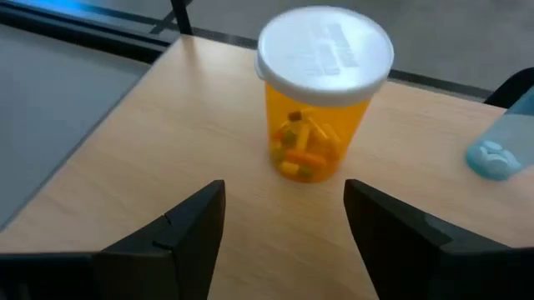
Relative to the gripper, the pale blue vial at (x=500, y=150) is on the right.
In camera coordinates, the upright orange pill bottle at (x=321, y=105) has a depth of 3 inches.
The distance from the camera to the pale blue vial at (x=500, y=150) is 5 inches.
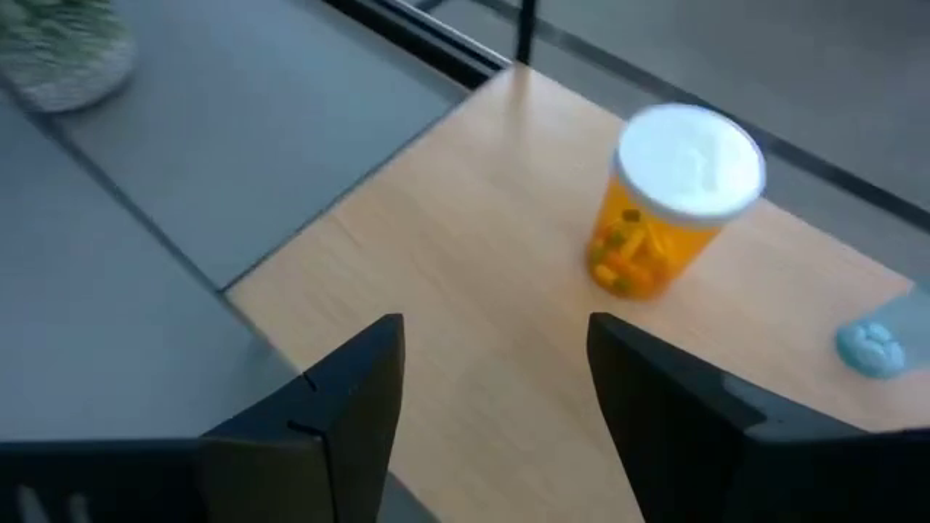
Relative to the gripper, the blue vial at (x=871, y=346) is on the right.
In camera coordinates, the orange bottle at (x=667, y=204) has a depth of 5 inches.
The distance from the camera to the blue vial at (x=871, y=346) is 7 inches.
